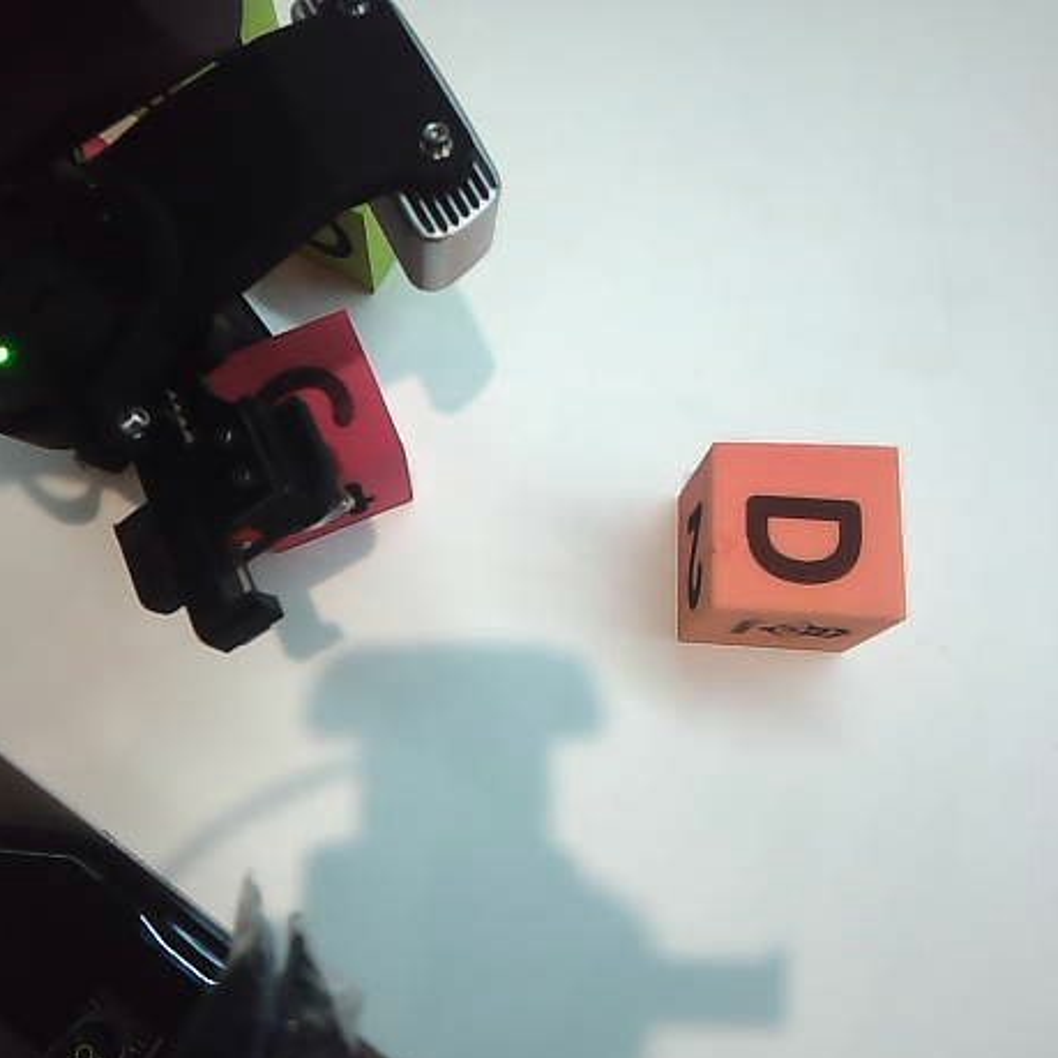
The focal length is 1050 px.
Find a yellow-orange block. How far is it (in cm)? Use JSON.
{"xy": [789, 529], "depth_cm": 29.5}
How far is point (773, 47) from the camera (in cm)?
39.3
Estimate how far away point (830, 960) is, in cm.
31.1
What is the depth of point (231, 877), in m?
0.331
